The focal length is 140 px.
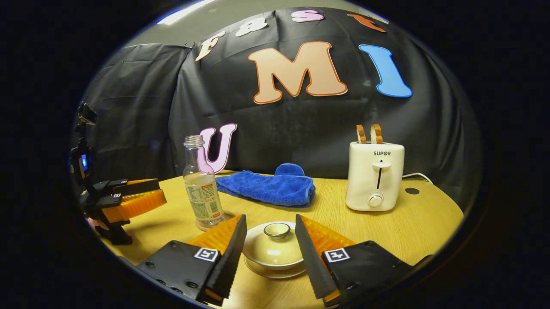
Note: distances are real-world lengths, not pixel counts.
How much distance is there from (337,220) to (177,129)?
1.102 metres

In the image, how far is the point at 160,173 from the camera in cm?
76.1

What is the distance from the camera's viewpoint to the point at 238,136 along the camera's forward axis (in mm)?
692

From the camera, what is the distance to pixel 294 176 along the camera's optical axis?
0.402 m

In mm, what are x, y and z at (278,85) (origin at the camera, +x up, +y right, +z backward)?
(343, 12, -497)

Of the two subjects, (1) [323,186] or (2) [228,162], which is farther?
(2) [228,162]

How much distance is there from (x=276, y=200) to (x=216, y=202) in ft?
0.490

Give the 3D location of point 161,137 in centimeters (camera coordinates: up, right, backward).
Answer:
(17.4, -85.7, -76.1)

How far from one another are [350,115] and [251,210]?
50.6cm

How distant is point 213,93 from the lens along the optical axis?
27.36 inches

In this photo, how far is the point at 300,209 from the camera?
12.43 inches

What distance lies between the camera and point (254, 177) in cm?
48.9

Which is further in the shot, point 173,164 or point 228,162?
point 173,164

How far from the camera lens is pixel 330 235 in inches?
3.49

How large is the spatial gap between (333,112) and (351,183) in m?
0.332

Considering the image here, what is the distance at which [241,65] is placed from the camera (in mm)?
544

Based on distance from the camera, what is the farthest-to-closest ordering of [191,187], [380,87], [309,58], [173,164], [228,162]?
[173,164], [228,162], [309,58], [380,87], [191,187]

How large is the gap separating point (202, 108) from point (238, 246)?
93.2 cm

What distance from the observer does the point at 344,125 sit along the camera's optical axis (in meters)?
0.477

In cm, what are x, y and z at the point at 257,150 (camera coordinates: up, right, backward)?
(4.2, -8.7, -66.7)

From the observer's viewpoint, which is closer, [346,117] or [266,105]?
[346,117]

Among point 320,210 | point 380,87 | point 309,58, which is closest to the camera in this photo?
point 320,210

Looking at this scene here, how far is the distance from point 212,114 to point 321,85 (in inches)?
25.26
